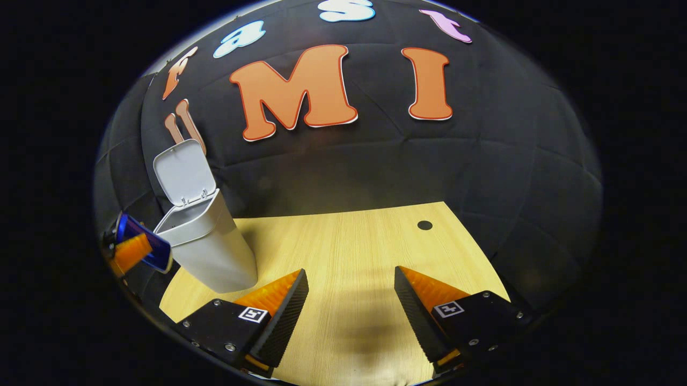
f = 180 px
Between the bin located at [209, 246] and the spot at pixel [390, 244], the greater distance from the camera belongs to the spot at pixel [390, 244].
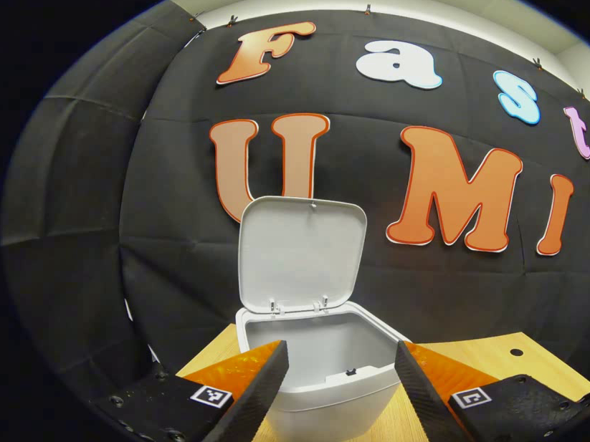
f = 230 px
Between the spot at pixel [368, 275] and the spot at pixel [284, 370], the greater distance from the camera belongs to the spot at pixel [368, 275].
